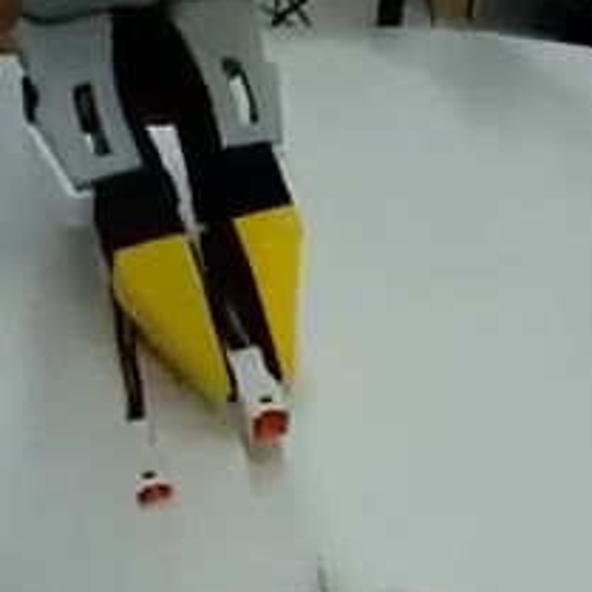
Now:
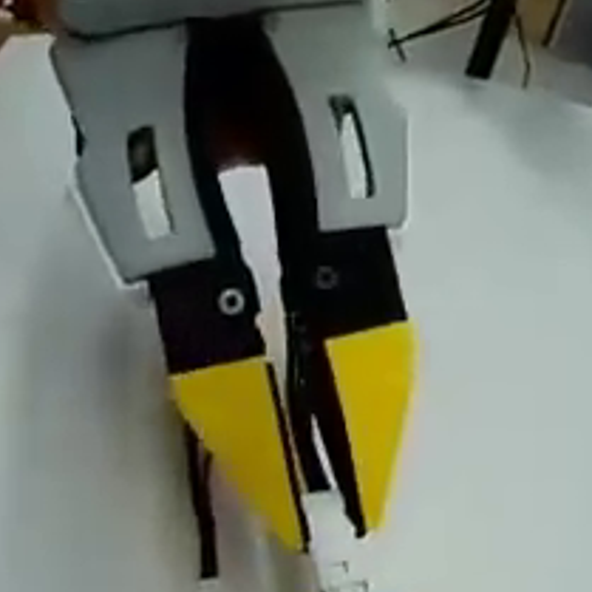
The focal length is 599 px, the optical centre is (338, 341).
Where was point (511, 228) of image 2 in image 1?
[422, 127]
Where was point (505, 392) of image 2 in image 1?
[427, 245]
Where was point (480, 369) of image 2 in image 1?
[399, 231]
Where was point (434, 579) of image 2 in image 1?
[372, 402]
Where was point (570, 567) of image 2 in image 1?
[522, 380]
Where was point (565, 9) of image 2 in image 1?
out of view
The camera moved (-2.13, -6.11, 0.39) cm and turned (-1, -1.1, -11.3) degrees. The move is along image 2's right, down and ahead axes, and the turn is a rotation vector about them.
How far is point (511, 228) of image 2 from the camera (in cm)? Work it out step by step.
Match in image 1: (422, 127)
Lens distortion: too large to triangulate
Depth ~ 37.2 cm
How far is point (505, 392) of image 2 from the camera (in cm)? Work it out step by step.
Match in image 1: (427, 245)
Lens distortion: small
With the camera's turn undone = (427, 245) rotated by (1, 1.1, 11.3) degrees = (457, 255)
Shift in y = 255 - 392 = -137 px
Pixels from centre = 255 - 341 = -86 px
Depth = (focal length * move down - pixels from centre * move ahead) / shift = (599 * (-6.11) - (-86) * 0.39) / (-137) = (-3659.89 - (-33.54)) / (-137) = -3626.35 / (-137) = 26.5 cm
